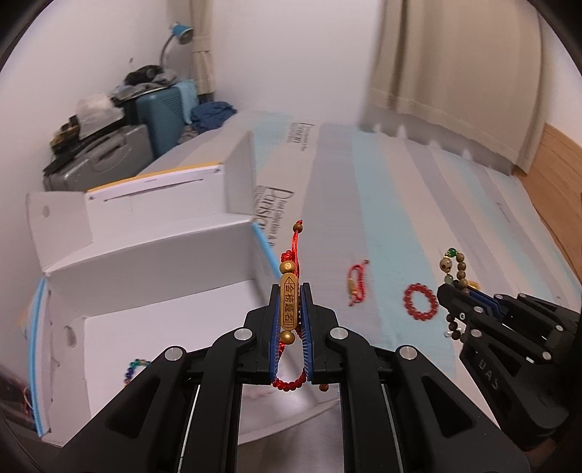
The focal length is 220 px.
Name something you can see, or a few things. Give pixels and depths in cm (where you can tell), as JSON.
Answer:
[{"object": "multicoloured bead bracelet", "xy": [136, 364]}, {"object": "red cord bracelet", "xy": [355, 282]}, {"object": "gold bar charm", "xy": [289, 305], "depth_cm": 10.4}, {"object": "open white cardboard box", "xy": [153, 262], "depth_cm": 25.1}]

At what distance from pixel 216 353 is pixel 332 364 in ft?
0.129

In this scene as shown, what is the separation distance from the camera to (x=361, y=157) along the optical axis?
80.8 centimetres

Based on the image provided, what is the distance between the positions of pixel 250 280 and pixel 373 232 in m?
0.296

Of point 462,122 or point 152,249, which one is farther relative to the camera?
point 462,122

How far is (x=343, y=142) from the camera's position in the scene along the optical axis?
0.892m

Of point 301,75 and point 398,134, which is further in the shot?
point 398,134

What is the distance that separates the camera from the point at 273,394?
0.228m

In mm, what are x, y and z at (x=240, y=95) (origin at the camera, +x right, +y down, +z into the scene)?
(-265, -783, 1022)

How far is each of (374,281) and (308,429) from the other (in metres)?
0.269

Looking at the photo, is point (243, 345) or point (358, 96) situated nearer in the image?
point (243, 345)

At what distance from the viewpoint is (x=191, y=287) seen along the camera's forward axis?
1.018 ft

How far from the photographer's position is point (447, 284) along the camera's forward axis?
0.141 meters

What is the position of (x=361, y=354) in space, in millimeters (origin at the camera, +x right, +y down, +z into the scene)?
(24, 39, 65)

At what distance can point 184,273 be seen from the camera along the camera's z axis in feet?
0.942

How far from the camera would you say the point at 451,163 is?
2.918 feet

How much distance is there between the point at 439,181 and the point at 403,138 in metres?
0.408

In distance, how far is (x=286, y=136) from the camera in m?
0.886
